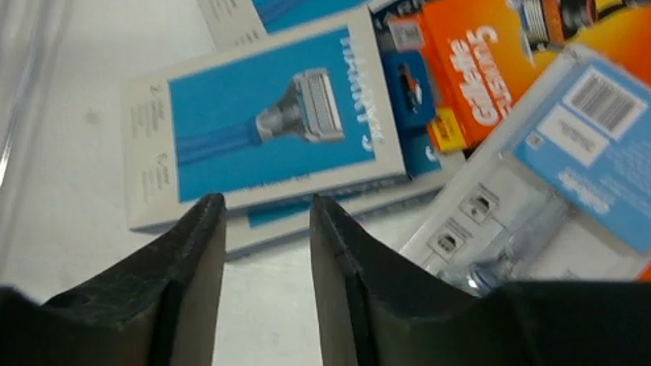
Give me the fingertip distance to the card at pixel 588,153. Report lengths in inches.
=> 8.1in
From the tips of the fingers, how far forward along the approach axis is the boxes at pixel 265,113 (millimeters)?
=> 145mm
